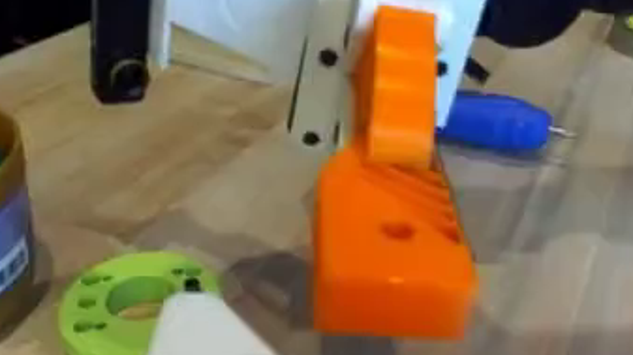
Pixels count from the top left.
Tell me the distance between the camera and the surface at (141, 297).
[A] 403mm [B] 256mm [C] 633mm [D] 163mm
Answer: A
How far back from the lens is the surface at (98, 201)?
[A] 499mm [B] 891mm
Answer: A
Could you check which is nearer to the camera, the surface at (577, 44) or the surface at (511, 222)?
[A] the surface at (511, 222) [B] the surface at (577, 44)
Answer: A
